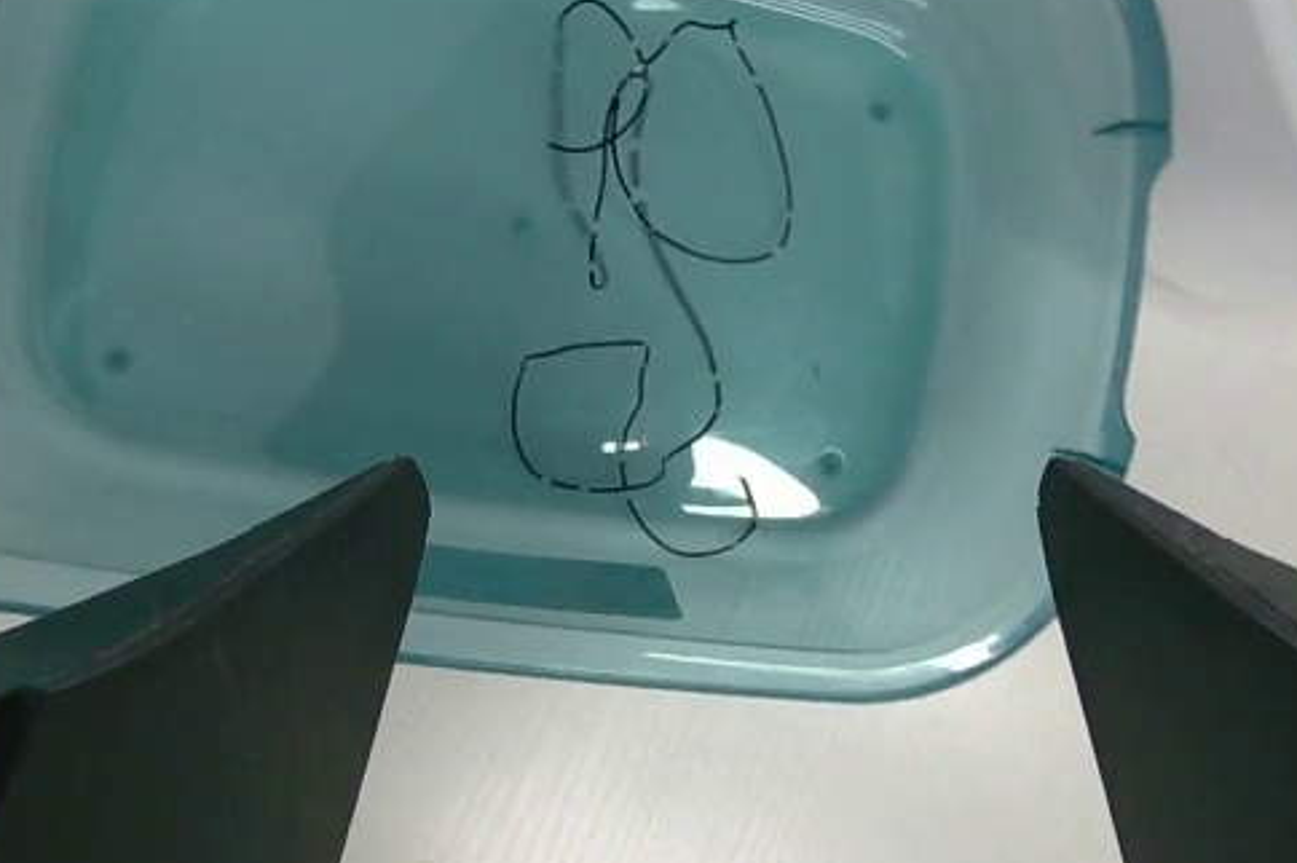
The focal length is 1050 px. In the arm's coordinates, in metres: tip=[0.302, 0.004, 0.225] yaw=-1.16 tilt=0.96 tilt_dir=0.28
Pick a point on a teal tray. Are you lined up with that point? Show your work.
Teal tray: at (1097, 266)
Going straight down, the gripper lands at: (588, 458)
Offset right in the image ~ 0.149 m
Offset up in the image ~ 0.058 m
Image right, in the arm's axes = (cos(yaw), sin(yaw)) = (cos(-1.16), sin(-1.16)) = (0.399, -0.917)
Image up, in the arm's axes = (-sin(yaw), cos(yaw)) = (0.917, 0.399)
Move = offset right * image right + offset up * image up = 0.149 * (0.399, -0.917) + 0.058 * (0.917, 0.399) = (0.113, -0.113) m
Target = tip + move = (0.302, 0.004) + (0.113, -0.113) = (0.415, -0.109) m
Distance to move = sqrt(0.113**2 + (-0.113)**2) = 0.160 m
Lined up (within 0.02 m)? 0.160 >= 0.02, so no
